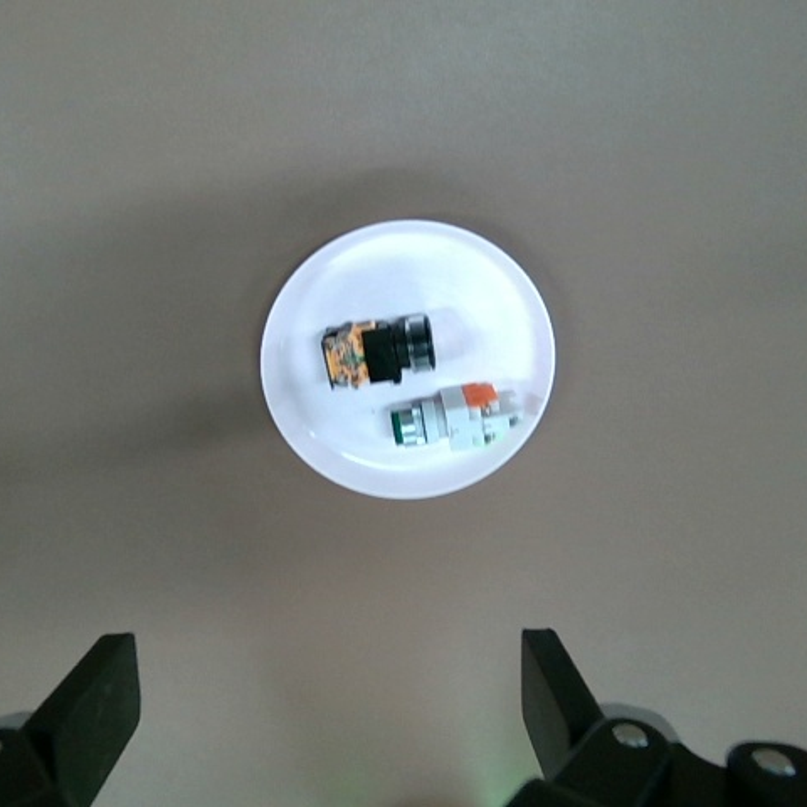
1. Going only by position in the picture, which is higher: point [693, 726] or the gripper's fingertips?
the gripper's fingertips
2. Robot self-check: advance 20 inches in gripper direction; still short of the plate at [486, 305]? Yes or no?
no
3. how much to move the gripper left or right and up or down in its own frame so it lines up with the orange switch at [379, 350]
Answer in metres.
right: 0.017 metres, then up: 0.066 metres
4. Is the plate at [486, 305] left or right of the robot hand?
right
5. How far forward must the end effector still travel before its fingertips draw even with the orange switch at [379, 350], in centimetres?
23.9 centimetres
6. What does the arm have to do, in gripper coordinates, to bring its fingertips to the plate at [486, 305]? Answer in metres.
right: 0.085 metres, then up: 0.094 metres, then forward: 0.256 metres
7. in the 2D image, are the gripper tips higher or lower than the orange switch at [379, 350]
lower
